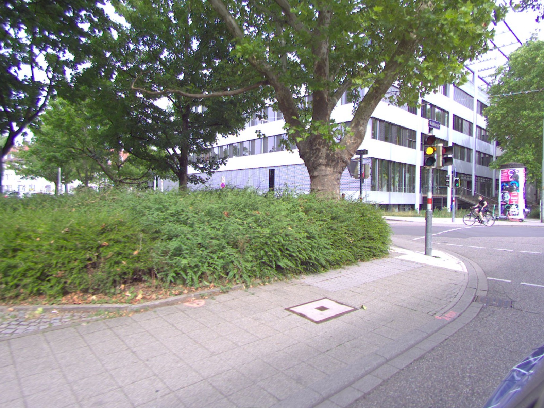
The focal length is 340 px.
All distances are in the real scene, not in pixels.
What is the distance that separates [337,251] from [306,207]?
1.07m

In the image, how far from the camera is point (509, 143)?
34043mm

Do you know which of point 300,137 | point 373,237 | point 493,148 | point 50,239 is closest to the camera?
point 50,239

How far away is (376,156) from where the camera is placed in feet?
109

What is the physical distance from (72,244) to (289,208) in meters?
3.92

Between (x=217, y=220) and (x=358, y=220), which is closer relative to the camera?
(x=217, y=220)

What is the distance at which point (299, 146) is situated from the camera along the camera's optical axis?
8.42m

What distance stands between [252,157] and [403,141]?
61.3 feet

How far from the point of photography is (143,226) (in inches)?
208

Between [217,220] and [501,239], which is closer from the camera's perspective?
[217,220]

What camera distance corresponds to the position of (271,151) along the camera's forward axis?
42.5 metres

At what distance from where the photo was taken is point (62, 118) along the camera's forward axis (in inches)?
821

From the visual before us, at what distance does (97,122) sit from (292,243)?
67.3ft

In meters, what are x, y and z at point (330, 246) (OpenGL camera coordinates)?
(1.14, -0.79, -6.65)

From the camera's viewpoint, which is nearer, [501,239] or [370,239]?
[370,239]

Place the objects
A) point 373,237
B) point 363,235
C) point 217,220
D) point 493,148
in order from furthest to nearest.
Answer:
point 493,148 → point 373,237 → point 363,235 → point 217,220

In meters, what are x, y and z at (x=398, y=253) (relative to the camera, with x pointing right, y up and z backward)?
(3.30, -1.24, -9.04)

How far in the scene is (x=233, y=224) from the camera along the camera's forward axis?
5937 millimetres

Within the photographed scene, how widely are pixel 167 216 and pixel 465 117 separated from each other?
175ft

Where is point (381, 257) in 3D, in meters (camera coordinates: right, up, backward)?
(2.61, -1.22, -8.24)

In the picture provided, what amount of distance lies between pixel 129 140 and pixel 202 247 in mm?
13048

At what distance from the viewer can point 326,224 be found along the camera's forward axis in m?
6.80

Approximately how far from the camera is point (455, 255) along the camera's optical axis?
30.9 feet
